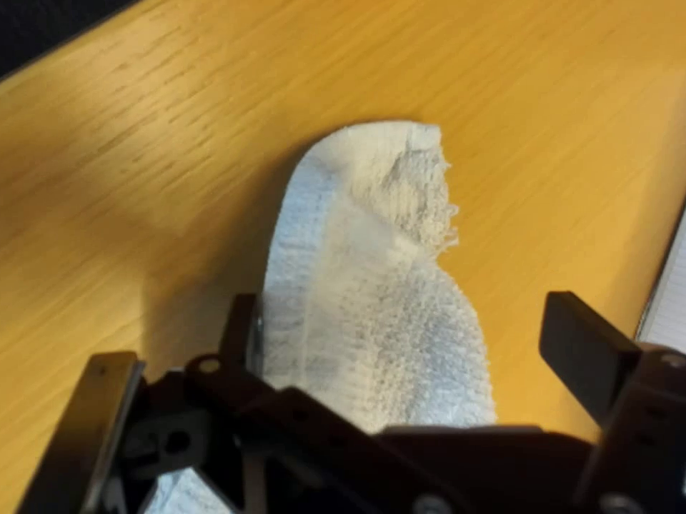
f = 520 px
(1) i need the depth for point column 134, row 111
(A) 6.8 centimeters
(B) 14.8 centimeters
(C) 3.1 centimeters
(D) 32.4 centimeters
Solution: B
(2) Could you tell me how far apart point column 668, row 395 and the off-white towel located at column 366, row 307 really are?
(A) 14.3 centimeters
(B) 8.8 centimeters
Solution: B
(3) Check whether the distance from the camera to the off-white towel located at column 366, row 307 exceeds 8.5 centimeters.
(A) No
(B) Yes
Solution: B
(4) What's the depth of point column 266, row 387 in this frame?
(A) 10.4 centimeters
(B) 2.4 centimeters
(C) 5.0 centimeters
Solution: A
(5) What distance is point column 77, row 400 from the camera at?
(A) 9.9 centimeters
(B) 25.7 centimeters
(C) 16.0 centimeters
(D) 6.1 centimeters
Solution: A
